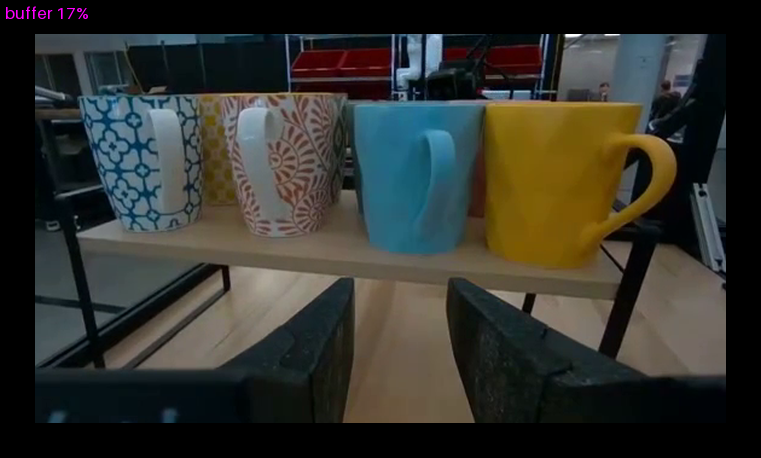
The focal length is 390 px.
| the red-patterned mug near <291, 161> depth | 0.276 m. |
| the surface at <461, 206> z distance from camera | 0.264 m. |
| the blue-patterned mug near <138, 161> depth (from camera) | 0.286 m. |
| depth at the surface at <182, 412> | 0.034 m. |
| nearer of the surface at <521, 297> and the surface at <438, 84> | The surface at <521, 297>. |
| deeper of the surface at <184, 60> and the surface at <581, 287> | The surface at <184, 60>. |
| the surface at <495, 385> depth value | 0.076 m. |
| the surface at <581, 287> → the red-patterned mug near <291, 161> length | 0.204 m. |
